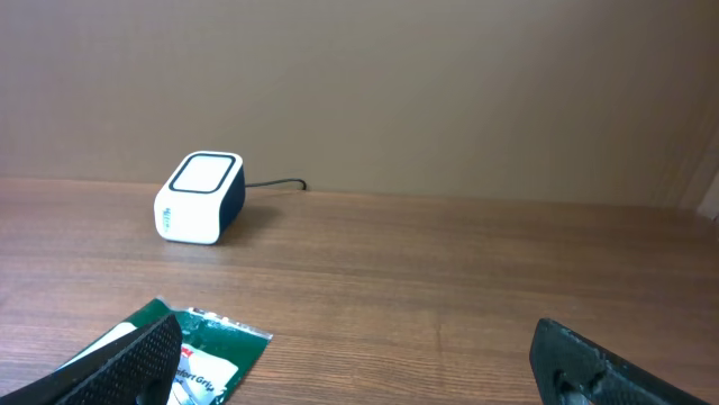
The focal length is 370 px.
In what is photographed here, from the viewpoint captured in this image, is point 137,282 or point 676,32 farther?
point 676,32

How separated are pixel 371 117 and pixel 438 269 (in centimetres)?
27.0

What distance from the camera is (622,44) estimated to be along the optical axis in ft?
1.70

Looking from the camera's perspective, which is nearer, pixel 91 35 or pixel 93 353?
pixel 93 353

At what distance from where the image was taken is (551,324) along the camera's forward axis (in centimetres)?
8.7

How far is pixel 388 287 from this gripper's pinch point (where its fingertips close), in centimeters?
31.8

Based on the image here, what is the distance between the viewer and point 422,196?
63.2 cm

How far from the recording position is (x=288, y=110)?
585 millimetres

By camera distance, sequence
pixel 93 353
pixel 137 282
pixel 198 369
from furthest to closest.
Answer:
pixel 137 282 > pixel 198 369 > pixel 93 353

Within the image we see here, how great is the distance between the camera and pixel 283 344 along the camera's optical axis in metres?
0.33

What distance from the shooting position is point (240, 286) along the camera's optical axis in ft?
1.31

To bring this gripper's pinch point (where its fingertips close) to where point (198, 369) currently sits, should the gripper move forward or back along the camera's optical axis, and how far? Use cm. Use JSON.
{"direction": "forward", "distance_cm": 19.9}

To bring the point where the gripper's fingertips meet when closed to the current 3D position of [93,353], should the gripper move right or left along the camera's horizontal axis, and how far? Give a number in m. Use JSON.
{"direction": "left", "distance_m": 0.051}

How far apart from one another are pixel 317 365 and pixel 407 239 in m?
0.24

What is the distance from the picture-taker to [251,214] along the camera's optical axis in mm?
553

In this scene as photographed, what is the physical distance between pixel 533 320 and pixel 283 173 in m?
0.44

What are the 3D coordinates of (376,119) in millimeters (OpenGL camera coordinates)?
(33, 130, -584)

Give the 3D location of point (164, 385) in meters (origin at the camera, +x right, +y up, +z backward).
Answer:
(-0.046, -0.044, -0.087)

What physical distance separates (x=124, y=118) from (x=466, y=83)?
560 mm

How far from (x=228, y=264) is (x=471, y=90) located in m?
0.43

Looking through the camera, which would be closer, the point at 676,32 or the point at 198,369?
the point at 198,369

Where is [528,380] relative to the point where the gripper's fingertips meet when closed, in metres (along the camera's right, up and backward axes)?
(0.143, -0.114, -0.205)

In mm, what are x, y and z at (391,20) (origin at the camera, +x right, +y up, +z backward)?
(51, 258, -521)

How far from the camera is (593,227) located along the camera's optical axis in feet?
1.80

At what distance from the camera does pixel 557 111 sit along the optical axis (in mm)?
565

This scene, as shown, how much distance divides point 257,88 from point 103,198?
1.016 ft

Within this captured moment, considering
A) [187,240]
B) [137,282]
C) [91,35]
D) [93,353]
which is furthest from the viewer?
[91,35]
